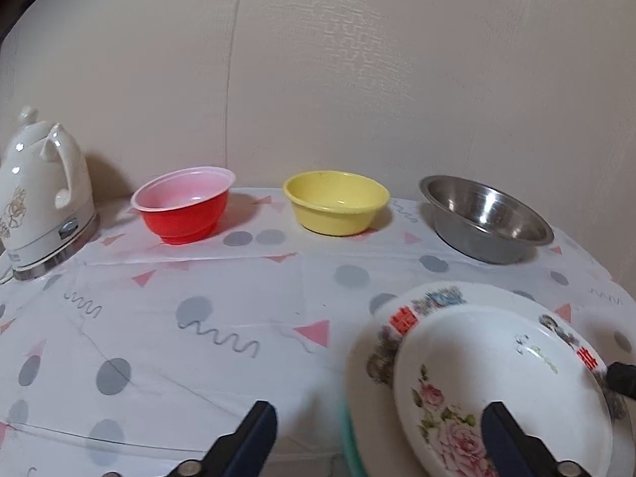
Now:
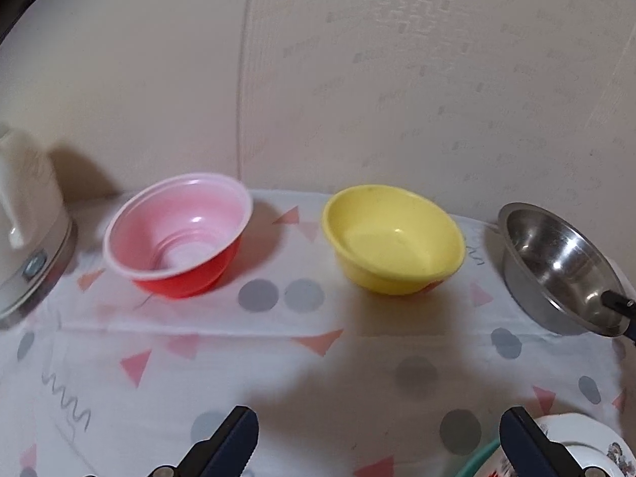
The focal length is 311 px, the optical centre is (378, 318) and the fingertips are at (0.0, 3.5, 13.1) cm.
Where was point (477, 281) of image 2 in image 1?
[410, 231]
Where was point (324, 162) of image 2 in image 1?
[288, 163]
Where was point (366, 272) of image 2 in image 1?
[313, 212]
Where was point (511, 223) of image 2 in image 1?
[434, 189]
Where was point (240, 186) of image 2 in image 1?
[226, 170]
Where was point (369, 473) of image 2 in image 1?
[308, 330]
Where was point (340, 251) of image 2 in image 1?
[294, 200]
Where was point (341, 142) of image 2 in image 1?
[300, 147]
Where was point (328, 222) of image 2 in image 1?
[287, 188]
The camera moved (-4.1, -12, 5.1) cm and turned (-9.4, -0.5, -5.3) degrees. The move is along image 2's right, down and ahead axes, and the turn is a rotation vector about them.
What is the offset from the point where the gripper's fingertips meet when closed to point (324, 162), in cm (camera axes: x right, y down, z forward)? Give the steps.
Match in image 1: (288, 163)
Lens distortion: too large to triangulate
Depth by eye: about 28.5 cm
Right of the camera: about -5.6 cm
Down from the camera: about -16.0 cm
From the fingertips = (right, down, depth) - fingertips = (-5.6, -16.0, 28.5) - (0.0, 3.5, 13.1) = (-5.6, -19.5, 15.4) cm
Between the fingers? no
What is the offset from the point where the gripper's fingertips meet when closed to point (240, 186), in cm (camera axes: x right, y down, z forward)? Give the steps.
Match in image 1: (226, 170)
Lens distortion: too large to triangulate
Depth by eye: about 20.2 cm
Right of the camera: about -10.4 cm
Down from the camera: about -10.0 cm
From the fingertips = (right, down, depth) - fingertips = (-10.4, -10.0, 20.2) - (0.0, 3.5, 13.1) = (-10.4, -13.5, 7.1) cm
Between the fingers? no
